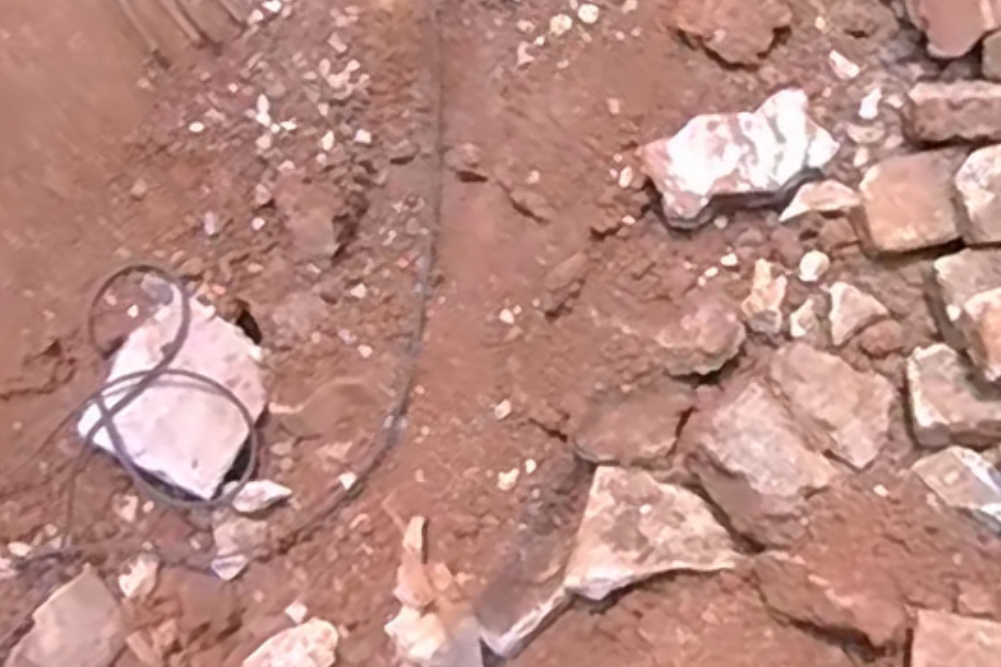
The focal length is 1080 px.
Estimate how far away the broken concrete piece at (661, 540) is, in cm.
138.0
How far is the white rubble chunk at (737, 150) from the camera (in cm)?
135.3
